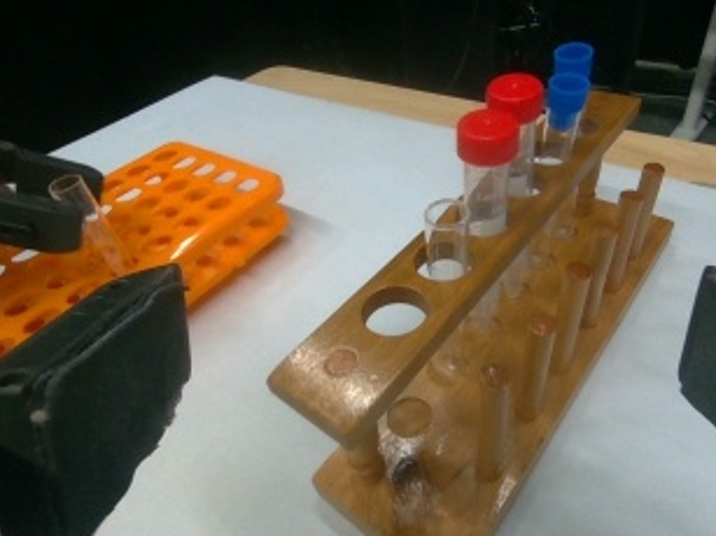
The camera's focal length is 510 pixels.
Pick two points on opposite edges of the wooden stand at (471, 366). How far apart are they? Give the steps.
Real size ≈ 20.6 cm
Opposite edges: (329, 501), (656, 192)
Size in the image = √((656 − 329)² + (501 − 192)²) = 450 px
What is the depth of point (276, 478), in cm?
22.1
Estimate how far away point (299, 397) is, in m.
0.15
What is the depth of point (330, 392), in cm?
15.0
